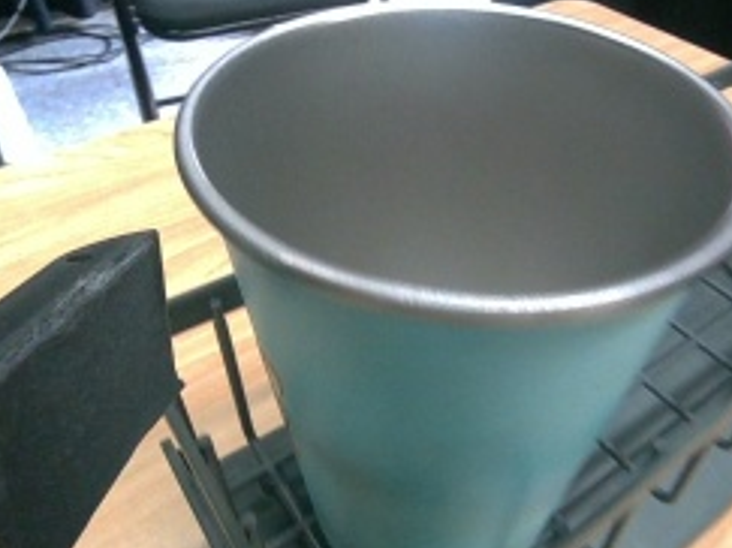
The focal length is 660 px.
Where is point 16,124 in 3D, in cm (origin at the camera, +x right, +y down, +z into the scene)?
(-77.7, -33.5, 150.2)

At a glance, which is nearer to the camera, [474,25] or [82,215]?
[474,25]

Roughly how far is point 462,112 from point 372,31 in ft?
0.086

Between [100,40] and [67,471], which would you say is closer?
[67,471]

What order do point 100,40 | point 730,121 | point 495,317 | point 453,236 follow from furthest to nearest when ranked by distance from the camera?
1. point 100,40
2. point 453,236
3. point 730,121
4. point 495,317

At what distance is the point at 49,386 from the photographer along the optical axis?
6.8cm

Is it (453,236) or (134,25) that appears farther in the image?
(134,25)

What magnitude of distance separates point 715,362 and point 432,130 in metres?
0.154

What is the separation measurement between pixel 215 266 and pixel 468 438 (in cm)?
23.5

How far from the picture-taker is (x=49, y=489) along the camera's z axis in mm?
70

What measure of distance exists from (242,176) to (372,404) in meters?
0.047

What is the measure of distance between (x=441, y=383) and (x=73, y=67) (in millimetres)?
1888

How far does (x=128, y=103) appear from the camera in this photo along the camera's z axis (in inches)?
62.35

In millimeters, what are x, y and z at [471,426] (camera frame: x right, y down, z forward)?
(15, 21, 89)

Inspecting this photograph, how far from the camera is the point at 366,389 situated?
88 millimetres

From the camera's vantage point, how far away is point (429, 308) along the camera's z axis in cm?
7.0

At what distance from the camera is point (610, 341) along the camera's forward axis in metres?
0.080

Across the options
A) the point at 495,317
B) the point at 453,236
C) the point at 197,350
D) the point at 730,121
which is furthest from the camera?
the point at 197,350

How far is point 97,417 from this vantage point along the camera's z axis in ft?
0.251

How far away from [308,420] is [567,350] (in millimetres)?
47

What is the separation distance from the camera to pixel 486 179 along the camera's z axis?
0.475ft

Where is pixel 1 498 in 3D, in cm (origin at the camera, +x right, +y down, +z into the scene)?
(-3.3, 2.0, 6.3)

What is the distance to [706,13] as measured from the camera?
1253 millimetres
